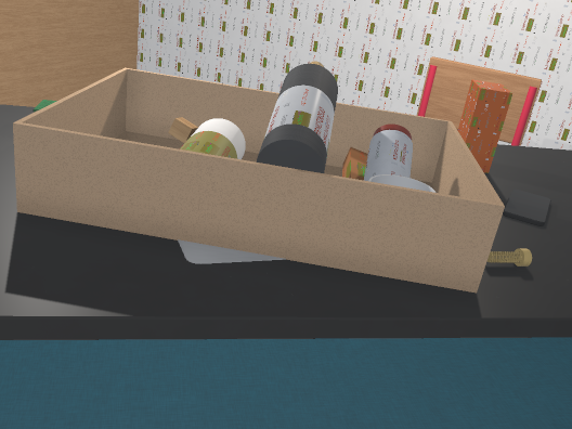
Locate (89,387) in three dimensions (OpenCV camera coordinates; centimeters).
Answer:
(-54.0, 47.4, 161.7)

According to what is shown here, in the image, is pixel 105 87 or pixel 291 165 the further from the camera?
pixel 105 87

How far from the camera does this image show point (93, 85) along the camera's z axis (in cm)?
94.3

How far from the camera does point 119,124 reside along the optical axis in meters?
1.090

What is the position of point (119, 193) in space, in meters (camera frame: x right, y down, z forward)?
(-0.209, -0.027, 0.746)

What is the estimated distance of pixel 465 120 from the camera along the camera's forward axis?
1236 mm

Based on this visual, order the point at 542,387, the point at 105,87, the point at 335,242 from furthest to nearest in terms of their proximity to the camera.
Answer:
the point at 542,387
the point at 105,87
the point at 335,242

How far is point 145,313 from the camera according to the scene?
60.9cm

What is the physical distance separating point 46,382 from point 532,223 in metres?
1.306

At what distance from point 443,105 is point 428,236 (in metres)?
1.788

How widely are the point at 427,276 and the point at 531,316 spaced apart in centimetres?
12.9

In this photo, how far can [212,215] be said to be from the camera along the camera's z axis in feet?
2.445

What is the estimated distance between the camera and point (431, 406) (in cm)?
175.5

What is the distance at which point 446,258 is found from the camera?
0.738m

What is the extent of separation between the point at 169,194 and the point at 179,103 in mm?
403

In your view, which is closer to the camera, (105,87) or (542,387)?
(105,87)

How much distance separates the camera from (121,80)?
41.83 inches
